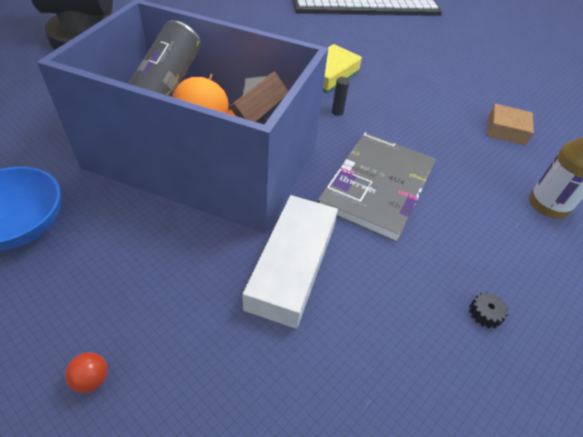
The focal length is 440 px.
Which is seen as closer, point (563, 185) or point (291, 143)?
point (291, 143)

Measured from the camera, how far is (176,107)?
0.482m

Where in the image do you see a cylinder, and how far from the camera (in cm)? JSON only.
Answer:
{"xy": [340, 96], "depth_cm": 73.7}

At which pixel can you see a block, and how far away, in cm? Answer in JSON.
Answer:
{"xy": [260, 98], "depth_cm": 53.9}

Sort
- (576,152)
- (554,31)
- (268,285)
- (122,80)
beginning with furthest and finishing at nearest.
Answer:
(554,31), (122,80), (576,152), (268,285)

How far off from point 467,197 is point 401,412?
0.349 m

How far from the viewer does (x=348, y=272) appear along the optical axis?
553 millimetres

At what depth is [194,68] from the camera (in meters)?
0.678

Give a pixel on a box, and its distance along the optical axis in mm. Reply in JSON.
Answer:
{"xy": [290, 262], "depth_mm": 511}

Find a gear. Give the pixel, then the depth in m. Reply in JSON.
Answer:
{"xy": [488, 309], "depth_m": 0.510}

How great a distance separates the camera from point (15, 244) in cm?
51.1

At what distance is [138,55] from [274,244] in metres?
0.384

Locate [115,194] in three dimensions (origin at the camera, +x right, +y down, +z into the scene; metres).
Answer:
(-0.249, -0.034, 0.615)

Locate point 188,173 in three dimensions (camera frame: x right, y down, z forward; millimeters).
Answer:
(-132, -58, 557)

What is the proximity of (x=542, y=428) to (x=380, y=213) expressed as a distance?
30.2 cm

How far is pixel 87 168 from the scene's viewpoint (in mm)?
638

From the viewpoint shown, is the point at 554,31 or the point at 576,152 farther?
the point at 554,31

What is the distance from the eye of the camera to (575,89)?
879 millimetres

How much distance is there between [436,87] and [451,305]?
49.0 centimetres

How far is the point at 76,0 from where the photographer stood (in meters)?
0.775

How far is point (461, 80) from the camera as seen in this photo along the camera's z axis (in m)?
0.874
